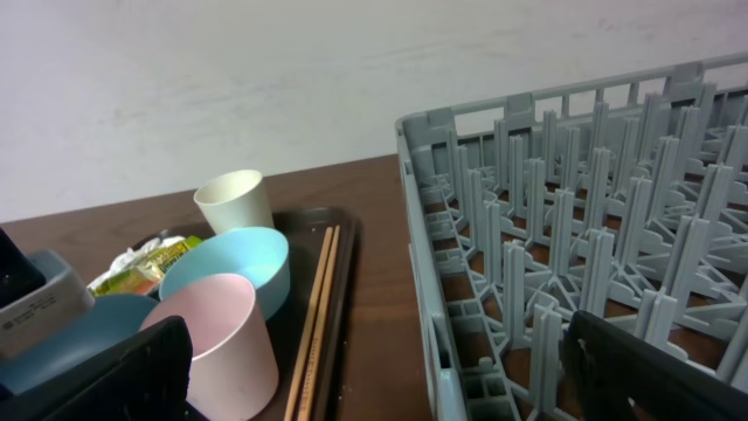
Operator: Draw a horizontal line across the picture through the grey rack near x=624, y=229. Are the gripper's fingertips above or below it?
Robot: below
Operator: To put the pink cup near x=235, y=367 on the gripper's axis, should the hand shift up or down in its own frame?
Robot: down
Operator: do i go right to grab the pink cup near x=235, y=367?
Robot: no
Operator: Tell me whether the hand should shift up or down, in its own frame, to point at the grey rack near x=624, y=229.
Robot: down
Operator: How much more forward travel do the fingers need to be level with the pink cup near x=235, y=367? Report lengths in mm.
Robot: 93 mm
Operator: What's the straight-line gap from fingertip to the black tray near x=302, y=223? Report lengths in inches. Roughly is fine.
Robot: 15 in
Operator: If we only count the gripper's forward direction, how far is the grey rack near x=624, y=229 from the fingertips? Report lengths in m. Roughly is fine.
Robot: 0.19 m
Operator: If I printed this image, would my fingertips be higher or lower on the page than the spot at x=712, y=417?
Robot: higher
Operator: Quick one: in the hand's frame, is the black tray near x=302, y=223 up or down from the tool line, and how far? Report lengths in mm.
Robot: 144 mm down
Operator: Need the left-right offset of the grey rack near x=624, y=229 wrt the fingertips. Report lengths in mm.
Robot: 197 mm to the right
